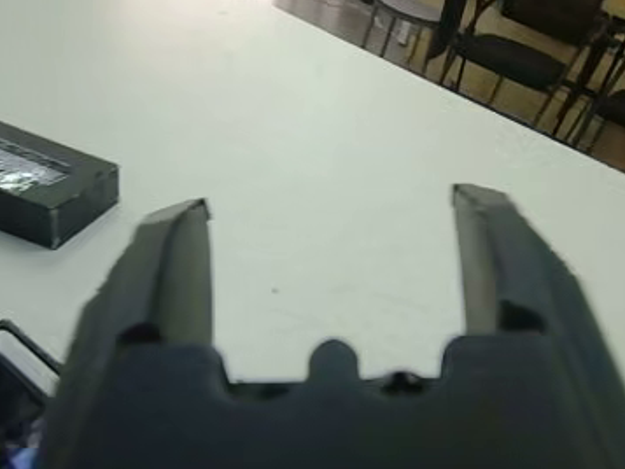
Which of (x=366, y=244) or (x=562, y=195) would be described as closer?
(x=366, y=244)

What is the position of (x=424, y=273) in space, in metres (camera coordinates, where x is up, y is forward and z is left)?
(-0.025, 0.327, -0.071)

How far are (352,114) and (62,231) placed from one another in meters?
0.318

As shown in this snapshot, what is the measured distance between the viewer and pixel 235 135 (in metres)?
0.417

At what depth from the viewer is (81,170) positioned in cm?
28.4

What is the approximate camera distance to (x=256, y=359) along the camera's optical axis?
24.3cm

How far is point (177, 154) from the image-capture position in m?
0.372

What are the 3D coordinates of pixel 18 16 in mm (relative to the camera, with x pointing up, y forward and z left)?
(208, 508, 279)

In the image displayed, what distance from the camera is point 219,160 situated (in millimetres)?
382

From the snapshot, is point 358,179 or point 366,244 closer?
point 366,244

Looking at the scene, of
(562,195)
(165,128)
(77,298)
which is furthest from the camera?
(562,195)

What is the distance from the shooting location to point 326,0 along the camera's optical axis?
3546 millimetres

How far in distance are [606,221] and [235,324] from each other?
0.364 metres

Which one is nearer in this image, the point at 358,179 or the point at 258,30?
the point at 358,179

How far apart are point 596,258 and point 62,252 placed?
37.0 cm

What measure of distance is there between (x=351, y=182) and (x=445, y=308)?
13.7cm

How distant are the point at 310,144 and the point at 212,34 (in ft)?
0.846

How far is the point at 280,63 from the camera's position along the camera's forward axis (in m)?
0.581

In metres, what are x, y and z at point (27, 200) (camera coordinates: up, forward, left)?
(0.016, 0.256, 0.136)

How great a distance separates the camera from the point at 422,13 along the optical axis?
7.429 ft

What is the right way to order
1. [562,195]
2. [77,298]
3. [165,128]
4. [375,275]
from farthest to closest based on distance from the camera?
1. [562,195]
2. [165,128]
3. [375,275]
4. [77,298]

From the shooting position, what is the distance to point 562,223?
1.408 feet

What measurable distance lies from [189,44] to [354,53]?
0.224m
